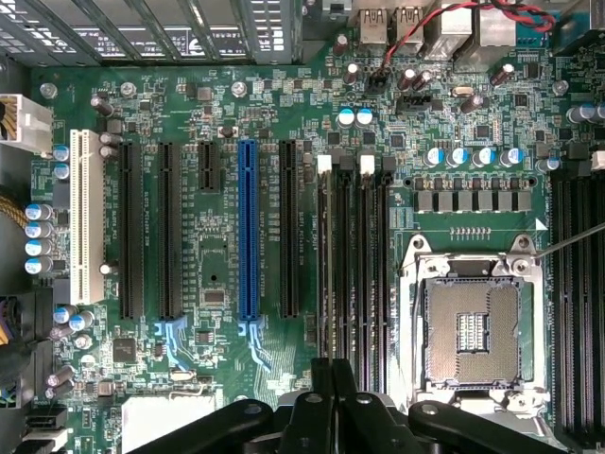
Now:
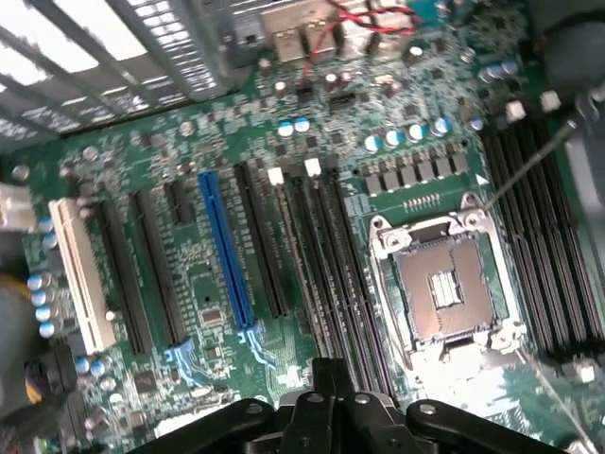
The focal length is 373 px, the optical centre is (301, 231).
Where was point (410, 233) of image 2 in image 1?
[450, 262]
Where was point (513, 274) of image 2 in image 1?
[549, 335]
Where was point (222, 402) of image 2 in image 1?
[202, 393]
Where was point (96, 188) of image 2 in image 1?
[126, 128]
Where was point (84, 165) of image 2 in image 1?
[119, 101]
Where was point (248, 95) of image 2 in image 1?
[313, 70]
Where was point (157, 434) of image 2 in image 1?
[123, 411]
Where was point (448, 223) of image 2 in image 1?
[493, 263]
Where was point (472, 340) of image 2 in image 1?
[487, 395]
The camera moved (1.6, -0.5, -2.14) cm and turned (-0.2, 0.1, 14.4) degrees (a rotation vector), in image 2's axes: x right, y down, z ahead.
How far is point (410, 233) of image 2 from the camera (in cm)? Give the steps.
Same point in image 1: (450, 262)
Lens distortion: small
Without the rotation = (450, 262) rotated by (0.2, -0.1, -14.4) degrees = (452, 223)
Disparity in x = 452 - 410 = 42 px
Pixels from centre = 452 - 301 = 151 px
Depth = (focal length * move right - pixels from centre * move ahead) / disparity = (373 * 1.6 - 151 * (-2.14)) / 42 = (596.8 - (-323.14)) / 42 = 919.94 / 42 = 21.9 cm
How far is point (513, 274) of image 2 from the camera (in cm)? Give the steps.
Same point in image 1: (549, 335)
Lens distortion: small
Without the rotation = (549, 335) rotated by (0.2, -0.1, -14.4) degrees = (566, 269)
Disparity in x = 566 - 513 = 53 px
Pixels from centre = 566 - 301 = 265 px
Depth = (focal length * move right - pixels from centre * move ahead) / disparity = (373 * 1.6 - 265 * (-2.14)) / 53 = (596.8 - (-567.1)) / 53 = 1163.9 / 53 = 22.0 cm
